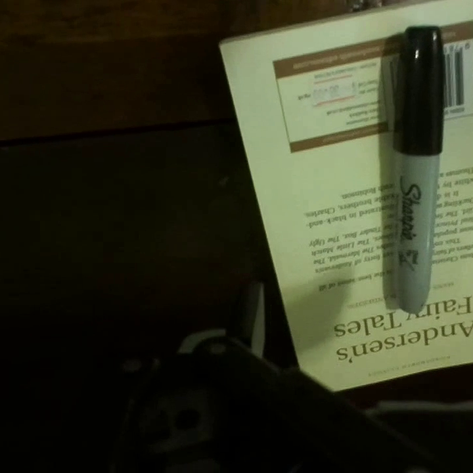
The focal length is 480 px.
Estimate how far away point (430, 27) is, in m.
0.189
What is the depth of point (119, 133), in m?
0.225
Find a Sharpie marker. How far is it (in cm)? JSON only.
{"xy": [419, 171], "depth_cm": 20.9}
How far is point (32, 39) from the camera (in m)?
0.206
